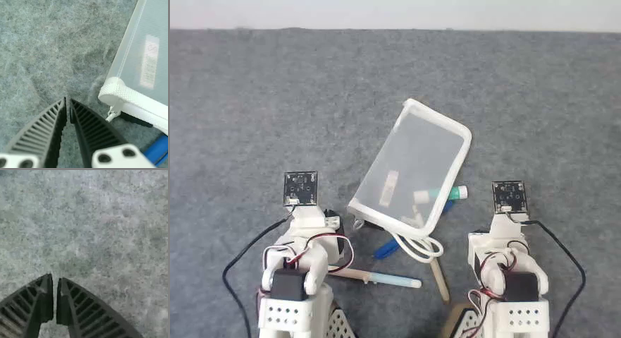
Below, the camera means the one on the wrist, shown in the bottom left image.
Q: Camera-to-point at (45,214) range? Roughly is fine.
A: Approximately 16 cm.
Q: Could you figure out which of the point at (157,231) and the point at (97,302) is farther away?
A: The point at (157,231).
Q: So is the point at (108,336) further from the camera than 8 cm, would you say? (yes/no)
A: Yes.
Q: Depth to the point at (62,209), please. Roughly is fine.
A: Approximately 16 cm.
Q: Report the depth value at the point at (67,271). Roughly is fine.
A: Approximately 16 cm.
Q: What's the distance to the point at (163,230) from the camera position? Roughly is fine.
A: Approximately 16 cm.
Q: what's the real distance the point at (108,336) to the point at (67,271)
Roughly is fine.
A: Approximately 6 cm.
